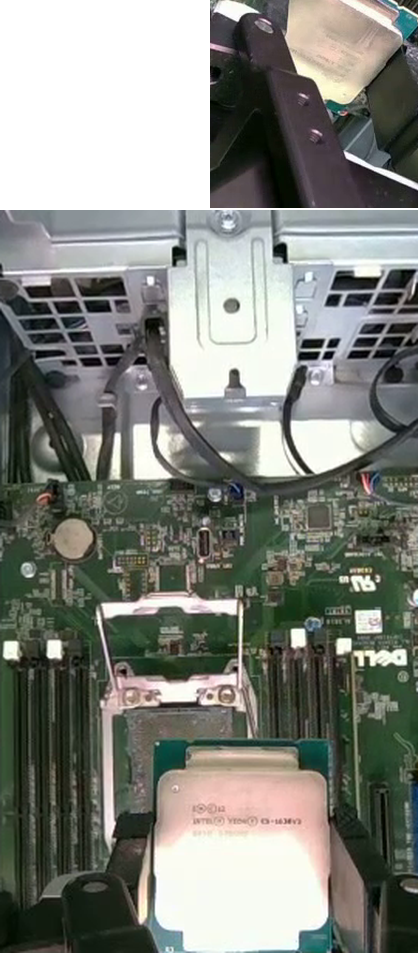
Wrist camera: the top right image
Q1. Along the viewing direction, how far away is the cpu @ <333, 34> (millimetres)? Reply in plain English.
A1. Looks like 153 millimetres.

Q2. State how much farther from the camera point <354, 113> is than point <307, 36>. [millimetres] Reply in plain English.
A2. Just about 218 millimetres.

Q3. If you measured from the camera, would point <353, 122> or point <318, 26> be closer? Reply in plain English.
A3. Point <318, 26>, by the look of it.

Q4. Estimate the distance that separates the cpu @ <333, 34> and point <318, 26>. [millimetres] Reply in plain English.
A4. 6 millimetres

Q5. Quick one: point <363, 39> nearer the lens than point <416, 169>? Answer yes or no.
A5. no

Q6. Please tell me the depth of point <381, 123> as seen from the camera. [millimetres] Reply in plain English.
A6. It's 146 millimetres away.

